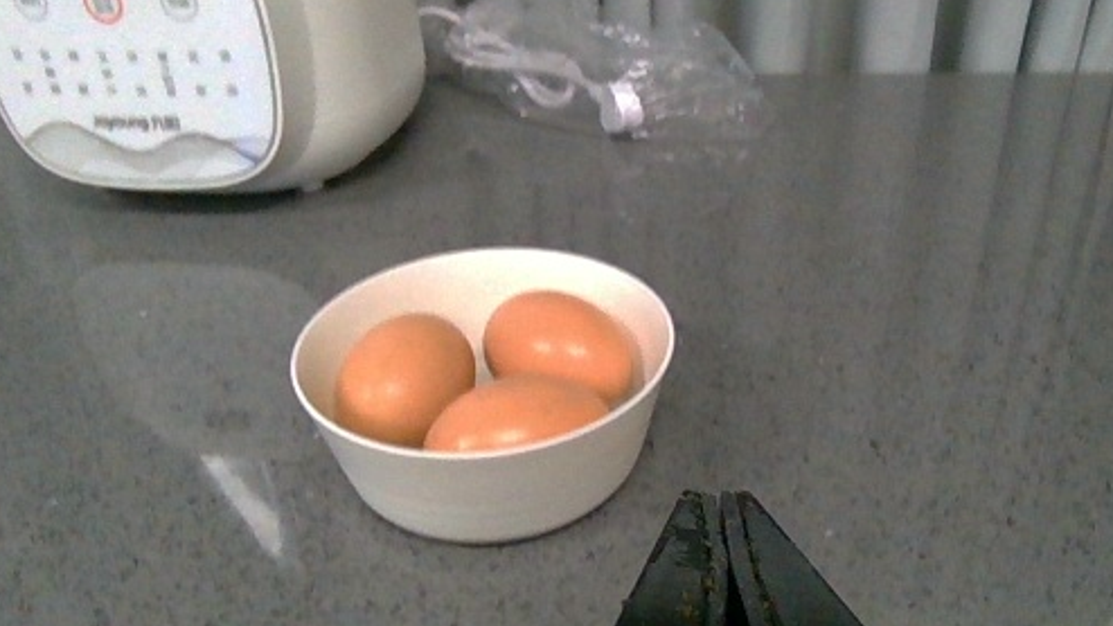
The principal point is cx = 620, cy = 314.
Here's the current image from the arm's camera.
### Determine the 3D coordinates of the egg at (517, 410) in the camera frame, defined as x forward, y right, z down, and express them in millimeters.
(252, -29, 27)

